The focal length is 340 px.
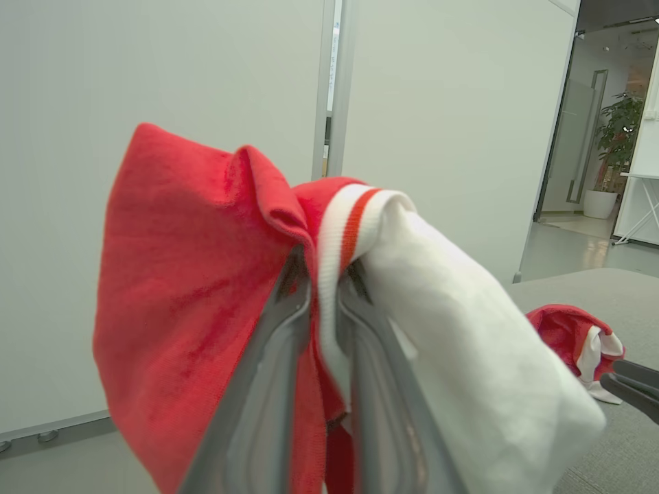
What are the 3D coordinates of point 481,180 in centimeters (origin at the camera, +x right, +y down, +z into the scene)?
(52.0, -22.9, 117.5)

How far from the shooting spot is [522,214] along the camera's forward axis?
53.25 inches

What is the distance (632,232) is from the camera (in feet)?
11.307

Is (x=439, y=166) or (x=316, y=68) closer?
(x=316, y=68)

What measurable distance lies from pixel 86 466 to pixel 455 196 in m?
1.234

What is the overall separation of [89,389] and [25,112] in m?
0.573

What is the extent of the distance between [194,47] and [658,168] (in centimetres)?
430.9

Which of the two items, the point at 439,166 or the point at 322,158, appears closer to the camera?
the point at 322,158

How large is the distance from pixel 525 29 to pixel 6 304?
5.158ft

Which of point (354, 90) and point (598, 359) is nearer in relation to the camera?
point (598, 359)

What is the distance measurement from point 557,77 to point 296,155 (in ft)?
3.526

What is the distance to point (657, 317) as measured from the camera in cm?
72.5

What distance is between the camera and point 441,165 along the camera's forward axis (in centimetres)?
105.8

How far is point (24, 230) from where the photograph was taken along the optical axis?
22.44 inches

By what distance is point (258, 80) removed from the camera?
72.8 centimetres

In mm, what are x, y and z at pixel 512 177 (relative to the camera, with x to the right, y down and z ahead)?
(670, -255, 1258)

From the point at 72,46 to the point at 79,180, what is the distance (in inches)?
9.06

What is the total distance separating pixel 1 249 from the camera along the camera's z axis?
0.557 meters

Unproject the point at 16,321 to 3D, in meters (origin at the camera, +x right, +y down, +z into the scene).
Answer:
(-0.609, 0.144, 0.592)

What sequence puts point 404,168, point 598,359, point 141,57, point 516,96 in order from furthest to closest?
1. point 516,96
2. point 404,168
3. point 141,57
4. point 598,359

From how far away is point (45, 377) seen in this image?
0.638 m

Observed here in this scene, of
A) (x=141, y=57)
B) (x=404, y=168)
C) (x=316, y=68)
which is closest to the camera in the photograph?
(x=141, y=57)

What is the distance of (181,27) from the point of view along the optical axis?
626mm
